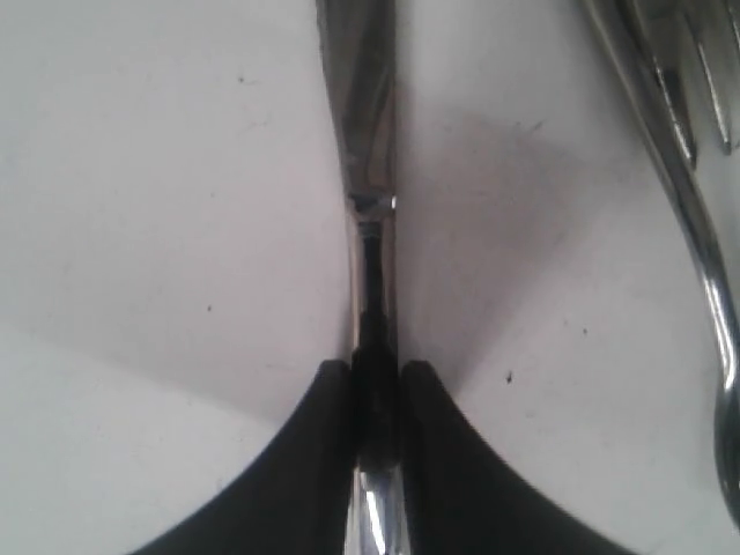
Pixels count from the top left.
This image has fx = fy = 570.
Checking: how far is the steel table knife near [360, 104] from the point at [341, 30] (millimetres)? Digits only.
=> 15
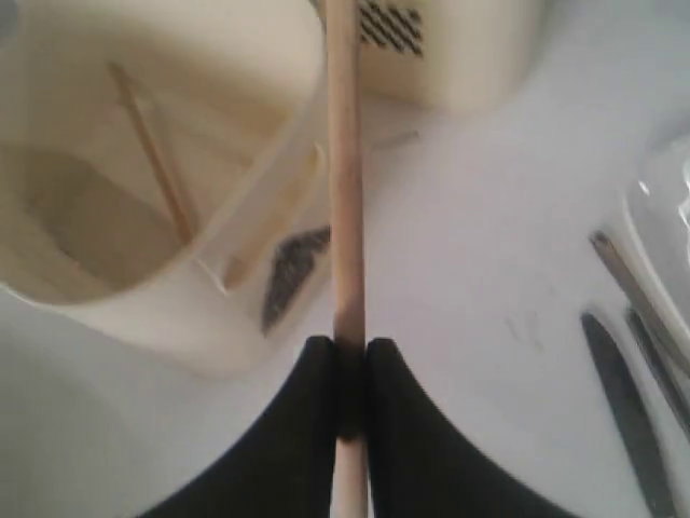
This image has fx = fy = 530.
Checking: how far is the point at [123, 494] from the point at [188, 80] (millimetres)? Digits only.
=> 272
